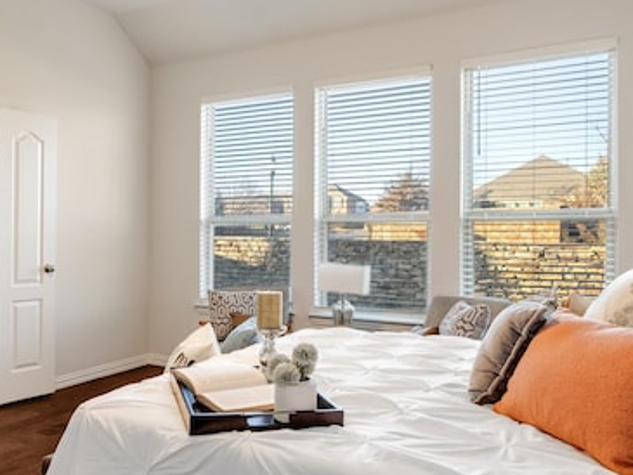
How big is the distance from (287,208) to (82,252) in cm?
180

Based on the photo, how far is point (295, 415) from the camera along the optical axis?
5.07 feet

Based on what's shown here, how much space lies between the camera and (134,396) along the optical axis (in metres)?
1.76

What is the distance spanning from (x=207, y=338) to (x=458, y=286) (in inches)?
97.4

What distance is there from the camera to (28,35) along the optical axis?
421 cm

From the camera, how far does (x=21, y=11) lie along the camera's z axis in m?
4.14

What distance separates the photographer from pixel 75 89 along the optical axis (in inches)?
183

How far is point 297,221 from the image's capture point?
4894 millimetres

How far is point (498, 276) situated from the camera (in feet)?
14.2

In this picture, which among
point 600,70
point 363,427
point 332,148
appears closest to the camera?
point 363,427

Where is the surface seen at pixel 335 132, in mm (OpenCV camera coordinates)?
(137, -861, 4824)

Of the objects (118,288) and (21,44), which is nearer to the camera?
(21,44)

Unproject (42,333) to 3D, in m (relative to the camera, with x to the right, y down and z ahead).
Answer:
(-2.12, 0.75, 4.20)

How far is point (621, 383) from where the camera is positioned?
143cm

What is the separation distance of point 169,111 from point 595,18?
3491 mm

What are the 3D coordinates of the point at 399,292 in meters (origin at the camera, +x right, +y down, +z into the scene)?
(0.62, 0.42, 4.60)

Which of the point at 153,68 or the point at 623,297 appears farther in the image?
the point at 153,68

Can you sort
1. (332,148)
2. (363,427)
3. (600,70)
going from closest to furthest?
(363,427) → (600,70) → (332,148)

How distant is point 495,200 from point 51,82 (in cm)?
353

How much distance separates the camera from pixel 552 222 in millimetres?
4192

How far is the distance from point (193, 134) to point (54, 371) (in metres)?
2.45

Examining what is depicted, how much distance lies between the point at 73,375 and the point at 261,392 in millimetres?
3541
